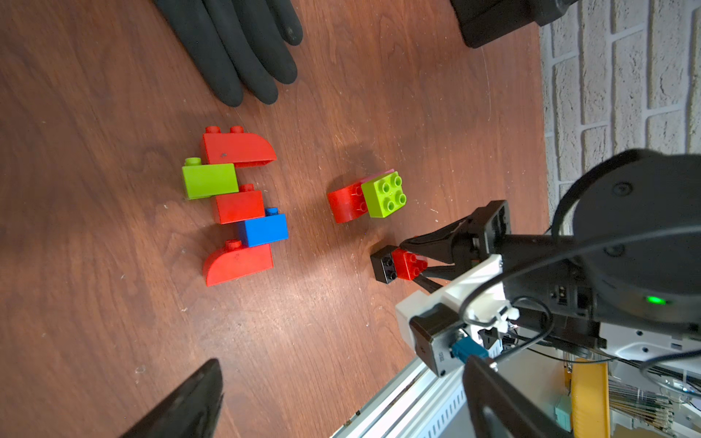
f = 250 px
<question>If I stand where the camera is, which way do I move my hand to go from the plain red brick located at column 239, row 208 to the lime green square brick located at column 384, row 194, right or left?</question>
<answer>Right.</answer>
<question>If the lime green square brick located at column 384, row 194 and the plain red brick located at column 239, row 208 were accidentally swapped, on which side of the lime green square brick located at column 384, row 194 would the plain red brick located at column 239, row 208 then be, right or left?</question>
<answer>Right.</answer>
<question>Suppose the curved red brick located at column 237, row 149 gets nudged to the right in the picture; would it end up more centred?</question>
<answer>Yes.</answer>
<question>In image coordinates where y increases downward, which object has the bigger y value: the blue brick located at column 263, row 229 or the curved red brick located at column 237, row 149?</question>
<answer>The blue brick.</answer>
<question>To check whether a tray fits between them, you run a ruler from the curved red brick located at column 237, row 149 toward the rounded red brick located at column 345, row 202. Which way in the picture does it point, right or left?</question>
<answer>Right.</answer>
